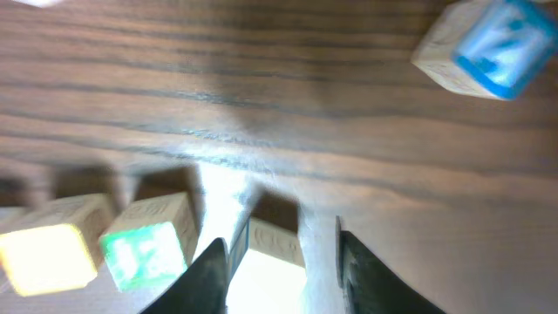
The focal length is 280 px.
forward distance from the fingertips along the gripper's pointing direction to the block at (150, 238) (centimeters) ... 2
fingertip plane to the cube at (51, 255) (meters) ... 0.02
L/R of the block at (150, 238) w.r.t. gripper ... left
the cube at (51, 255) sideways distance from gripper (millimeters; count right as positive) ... -96
